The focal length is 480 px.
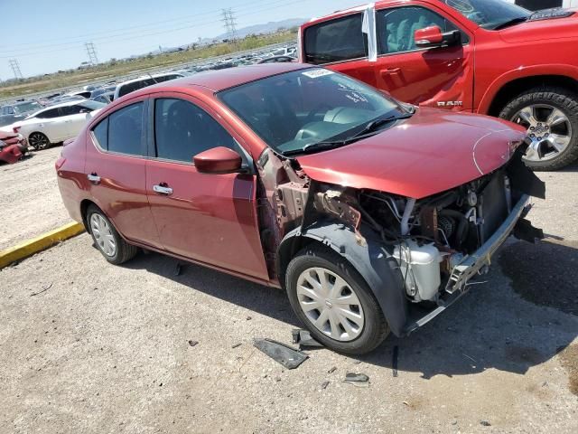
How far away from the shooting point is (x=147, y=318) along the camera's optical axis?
13.1 ft

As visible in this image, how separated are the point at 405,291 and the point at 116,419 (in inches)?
75.1

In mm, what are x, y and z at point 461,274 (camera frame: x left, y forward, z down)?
(-922, 2588, 307)

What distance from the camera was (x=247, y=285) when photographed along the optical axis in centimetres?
418

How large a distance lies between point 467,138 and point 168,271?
307 cm

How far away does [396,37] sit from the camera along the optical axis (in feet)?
19.2

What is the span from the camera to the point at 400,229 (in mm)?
2729

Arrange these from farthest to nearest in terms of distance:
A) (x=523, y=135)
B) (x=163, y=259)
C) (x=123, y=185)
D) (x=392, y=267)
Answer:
(x=163, y=259), (x=123, y=185), (x=523, y=135), (x=392, y=267)

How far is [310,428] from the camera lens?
2592 millimetres

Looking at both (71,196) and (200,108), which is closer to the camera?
(200,108)

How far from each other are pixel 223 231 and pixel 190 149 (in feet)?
2.25

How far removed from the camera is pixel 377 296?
2.63 meters

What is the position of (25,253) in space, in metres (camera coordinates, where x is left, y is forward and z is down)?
(3.11, 5.71, 0.43)

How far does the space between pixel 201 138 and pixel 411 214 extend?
1643 millimetres

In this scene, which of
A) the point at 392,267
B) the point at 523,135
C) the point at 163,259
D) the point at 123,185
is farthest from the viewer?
the point at 163,259

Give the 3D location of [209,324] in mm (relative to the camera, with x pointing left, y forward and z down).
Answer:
(619, 3738, 829)

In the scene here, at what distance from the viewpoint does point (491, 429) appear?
237cm

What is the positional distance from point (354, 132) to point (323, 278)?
1.06 metres

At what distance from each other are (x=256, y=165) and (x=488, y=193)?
4.95ft

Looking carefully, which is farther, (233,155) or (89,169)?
(89,169)

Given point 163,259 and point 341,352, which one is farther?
point 163,259

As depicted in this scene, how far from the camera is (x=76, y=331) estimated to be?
3988mm

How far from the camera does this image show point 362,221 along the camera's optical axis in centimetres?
279
